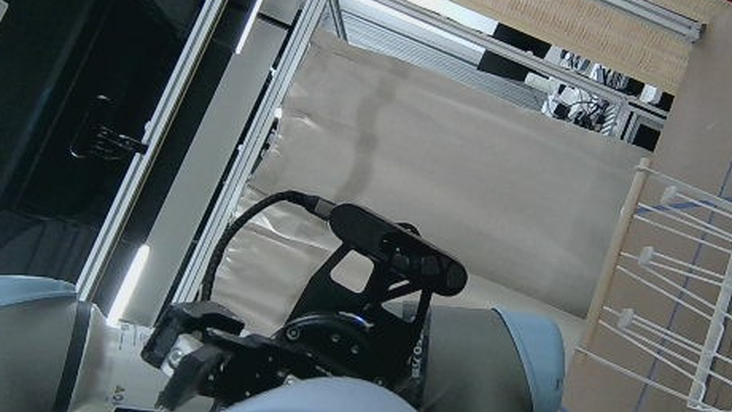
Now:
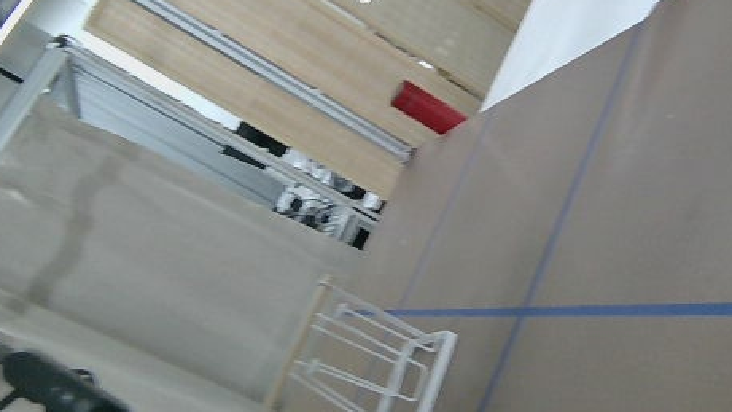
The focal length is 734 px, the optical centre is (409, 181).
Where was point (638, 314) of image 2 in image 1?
out of view
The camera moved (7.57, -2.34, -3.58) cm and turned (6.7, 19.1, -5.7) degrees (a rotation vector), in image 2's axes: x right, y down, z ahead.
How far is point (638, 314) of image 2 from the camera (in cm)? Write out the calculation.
In image 1: out of view, so can't triangulate
Depth ≈ 63.0 cm
